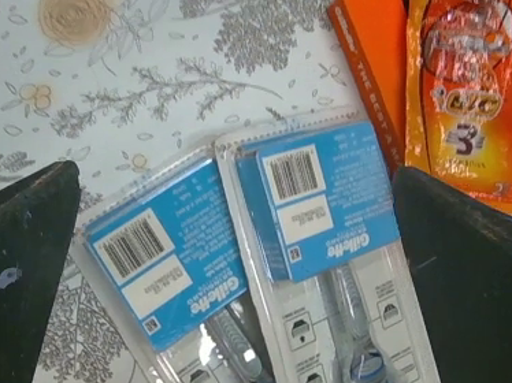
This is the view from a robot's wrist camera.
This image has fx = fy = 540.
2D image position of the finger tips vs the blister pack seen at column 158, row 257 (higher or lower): higher
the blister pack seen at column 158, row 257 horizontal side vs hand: left
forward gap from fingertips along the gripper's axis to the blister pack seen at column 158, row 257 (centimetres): 3.6
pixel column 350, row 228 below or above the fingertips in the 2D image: below
